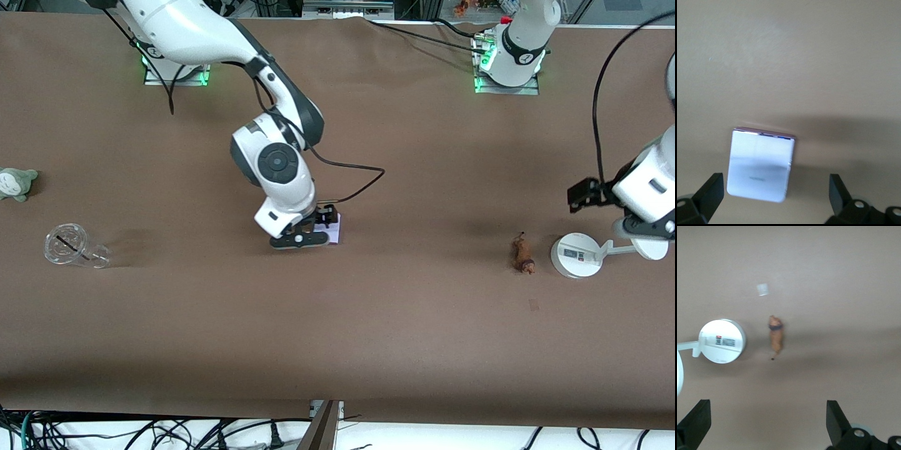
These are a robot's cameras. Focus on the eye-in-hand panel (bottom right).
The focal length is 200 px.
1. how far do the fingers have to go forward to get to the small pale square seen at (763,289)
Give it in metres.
About 0.371 m.
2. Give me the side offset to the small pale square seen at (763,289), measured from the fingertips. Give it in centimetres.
Maybe 3.8 cm left.
